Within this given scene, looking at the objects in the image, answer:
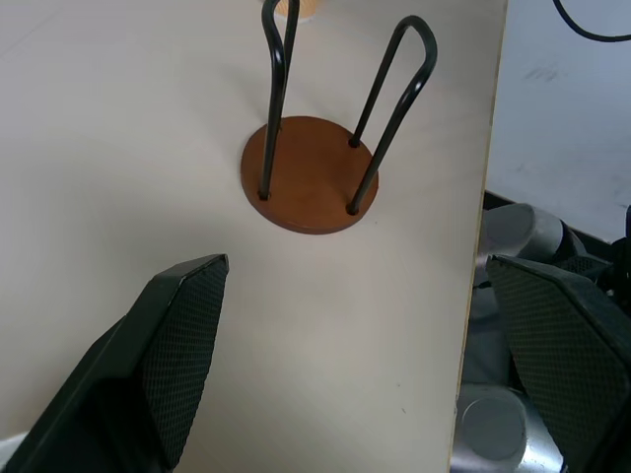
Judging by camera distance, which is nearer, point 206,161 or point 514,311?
point 514,311

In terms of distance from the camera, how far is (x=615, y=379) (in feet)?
0.20

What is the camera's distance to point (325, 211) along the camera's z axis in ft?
0.89

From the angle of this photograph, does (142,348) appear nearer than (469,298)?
Yes

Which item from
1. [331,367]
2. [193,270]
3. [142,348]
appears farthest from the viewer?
[331,367]

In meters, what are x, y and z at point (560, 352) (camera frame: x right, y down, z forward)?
(0.047, 0.022, 0.073)

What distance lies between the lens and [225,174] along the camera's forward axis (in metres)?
0.28

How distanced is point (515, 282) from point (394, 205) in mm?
208

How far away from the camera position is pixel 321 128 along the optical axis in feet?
1.00

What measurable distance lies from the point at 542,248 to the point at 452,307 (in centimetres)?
25.3

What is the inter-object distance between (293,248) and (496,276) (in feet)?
0.58

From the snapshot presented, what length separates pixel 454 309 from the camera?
270 mm

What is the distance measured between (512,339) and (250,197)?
207mm

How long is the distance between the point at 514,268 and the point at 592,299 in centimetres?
2.2

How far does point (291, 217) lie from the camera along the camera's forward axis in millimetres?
266

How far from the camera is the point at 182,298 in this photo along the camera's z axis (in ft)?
0.24

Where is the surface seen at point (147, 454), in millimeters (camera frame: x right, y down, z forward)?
(-28, 37, 65)

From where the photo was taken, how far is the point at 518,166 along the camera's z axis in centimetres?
97.5

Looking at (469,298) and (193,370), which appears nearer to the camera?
(193,370)

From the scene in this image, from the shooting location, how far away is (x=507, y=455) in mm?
365

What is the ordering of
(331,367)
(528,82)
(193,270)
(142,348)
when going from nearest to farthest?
1. (142,348)
2. (193,270)
3. (331,367)
4. (528,82)

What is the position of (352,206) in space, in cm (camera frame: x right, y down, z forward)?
(2.5, -2.2, 26.7)
